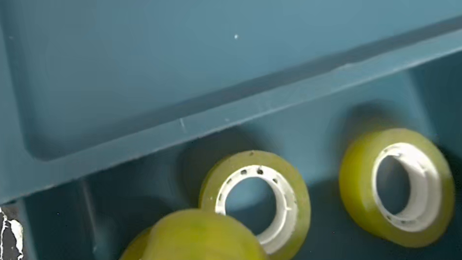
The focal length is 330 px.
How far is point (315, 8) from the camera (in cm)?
10.8
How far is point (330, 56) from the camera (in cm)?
10.4
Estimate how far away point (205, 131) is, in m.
0.090
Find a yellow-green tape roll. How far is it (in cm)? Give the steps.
Pixel: (414, 228)
Opposite edges: (379, 236), (418, 133)
Span in pixels = √((418 - 379)² + (236 - 133)²) = 110 px
Real span ≈ 4.9 cm
Depth = focal length · real span / span in pixels = 330 · 4.9 / 110 = 14.7 cm
